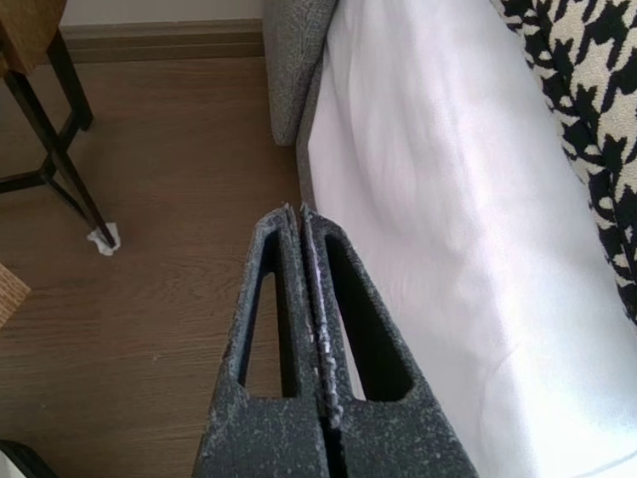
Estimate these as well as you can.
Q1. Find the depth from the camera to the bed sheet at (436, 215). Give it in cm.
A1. 30.2

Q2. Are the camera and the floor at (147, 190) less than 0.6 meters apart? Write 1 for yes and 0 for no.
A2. 0

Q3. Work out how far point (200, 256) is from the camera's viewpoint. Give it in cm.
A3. 82.3

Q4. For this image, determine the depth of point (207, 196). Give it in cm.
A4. 86.4

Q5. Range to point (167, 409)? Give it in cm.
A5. 72.9

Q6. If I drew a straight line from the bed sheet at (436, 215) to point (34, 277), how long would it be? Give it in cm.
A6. 68.1

